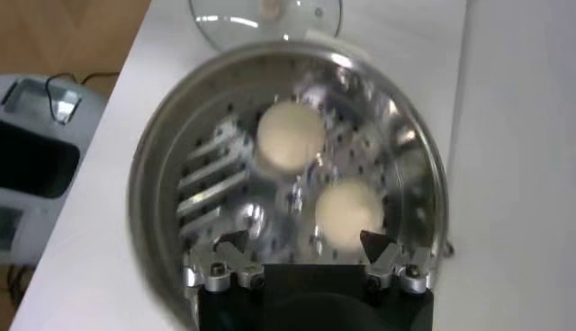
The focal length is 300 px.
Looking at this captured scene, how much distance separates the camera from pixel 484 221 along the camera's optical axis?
0.535 metres

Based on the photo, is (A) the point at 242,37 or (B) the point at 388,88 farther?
(A) the point at 242,37

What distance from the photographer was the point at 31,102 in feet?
3.132

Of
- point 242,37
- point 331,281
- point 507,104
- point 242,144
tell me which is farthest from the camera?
point 507,104

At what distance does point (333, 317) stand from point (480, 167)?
1.808ft

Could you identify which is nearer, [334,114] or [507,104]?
[334,114]

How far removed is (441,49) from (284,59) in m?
0.447

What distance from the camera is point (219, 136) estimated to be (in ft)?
1.098

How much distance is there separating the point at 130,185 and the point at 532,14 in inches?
34.09

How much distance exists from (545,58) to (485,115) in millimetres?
226

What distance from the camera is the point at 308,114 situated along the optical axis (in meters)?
0.315

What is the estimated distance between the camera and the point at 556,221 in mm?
561

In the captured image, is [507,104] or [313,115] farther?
[507,104]

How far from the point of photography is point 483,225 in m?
0.533

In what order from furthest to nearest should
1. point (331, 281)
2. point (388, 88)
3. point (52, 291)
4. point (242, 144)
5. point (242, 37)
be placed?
point (242, 37) > point (52, 291) > point (242, 144) > point (388, 88) > point (331, 281)

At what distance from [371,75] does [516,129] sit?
18.28 inches

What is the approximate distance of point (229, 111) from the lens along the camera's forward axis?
34.2 centimetres

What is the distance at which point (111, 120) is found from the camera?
457 millimetres

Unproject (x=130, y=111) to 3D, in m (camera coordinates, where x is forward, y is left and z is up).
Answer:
(0.465, 0.255, 0.088)

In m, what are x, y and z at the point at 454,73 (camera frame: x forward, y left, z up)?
(0.596, -0.334, 0.190)

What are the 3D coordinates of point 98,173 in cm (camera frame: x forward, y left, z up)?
(43.9, 29.0, -1.0)

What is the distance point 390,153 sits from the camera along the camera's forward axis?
0.354 m

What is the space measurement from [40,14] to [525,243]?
1.782 meters
